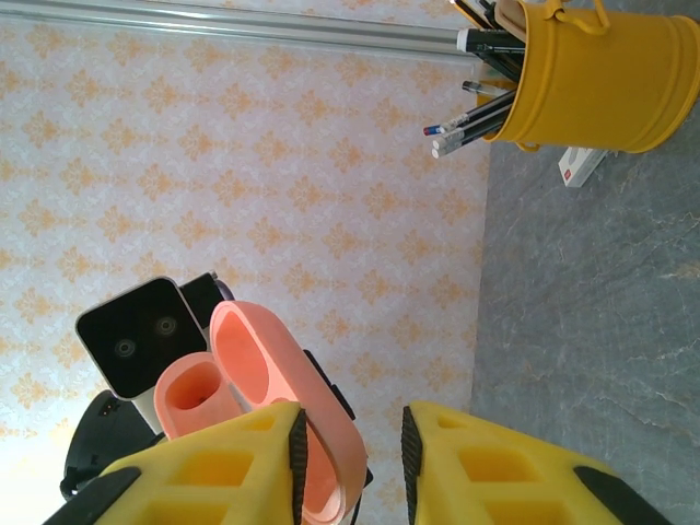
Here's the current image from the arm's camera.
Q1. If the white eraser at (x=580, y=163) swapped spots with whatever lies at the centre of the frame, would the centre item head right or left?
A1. Right.

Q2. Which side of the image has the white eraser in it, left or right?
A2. Right.

